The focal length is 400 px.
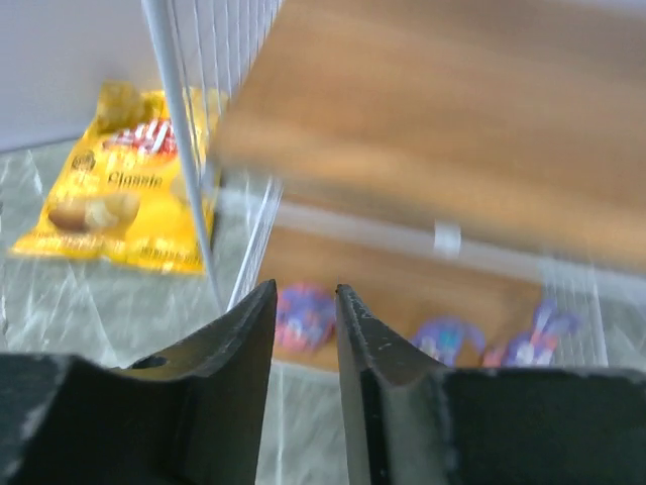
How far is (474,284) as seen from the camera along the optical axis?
406mm

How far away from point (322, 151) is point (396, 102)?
0.044 m

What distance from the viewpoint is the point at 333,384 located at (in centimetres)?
35.2

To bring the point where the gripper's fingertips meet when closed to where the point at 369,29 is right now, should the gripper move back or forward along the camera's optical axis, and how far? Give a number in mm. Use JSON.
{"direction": "forward", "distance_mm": 43}

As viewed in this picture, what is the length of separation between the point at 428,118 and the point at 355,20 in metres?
0.070

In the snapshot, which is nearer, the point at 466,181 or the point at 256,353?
the point at 256,353

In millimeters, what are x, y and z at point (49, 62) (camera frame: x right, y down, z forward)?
(-259, -174, 372)

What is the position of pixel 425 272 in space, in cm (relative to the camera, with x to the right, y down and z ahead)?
(10.6, 2.8, 40.4)

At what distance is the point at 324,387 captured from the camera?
35.0cm

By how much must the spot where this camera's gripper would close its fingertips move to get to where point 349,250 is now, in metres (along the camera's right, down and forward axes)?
(0.035, -0.013, 0.255)

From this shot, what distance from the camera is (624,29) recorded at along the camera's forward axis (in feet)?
0.726

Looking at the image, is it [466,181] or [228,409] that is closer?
[228,409]

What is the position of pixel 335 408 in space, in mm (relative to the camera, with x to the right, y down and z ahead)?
(12, 142, 342)

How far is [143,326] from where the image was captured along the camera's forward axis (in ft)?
1.160

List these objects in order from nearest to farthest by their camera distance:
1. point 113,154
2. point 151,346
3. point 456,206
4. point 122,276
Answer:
point 456,206 → point 151,346 → point 122,276 → point 113,154

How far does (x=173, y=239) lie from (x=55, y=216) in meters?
0.110

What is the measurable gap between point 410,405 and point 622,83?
0.754ft

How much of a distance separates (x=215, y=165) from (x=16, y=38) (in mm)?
338

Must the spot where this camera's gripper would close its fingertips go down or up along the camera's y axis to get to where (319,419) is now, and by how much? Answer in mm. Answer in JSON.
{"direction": "down", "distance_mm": 132}

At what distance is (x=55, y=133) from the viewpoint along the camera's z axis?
0.436 meters

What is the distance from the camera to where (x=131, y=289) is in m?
0.368

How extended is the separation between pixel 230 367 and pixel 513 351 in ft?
1.061

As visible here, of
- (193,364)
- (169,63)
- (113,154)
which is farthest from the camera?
(113,154)

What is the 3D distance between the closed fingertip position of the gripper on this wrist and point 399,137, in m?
0.071

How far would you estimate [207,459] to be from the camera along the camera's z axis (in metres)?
0.069

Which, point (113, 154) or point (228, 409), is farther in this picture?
point (113, 154)

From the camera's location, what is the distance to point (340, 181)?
144 millimetres
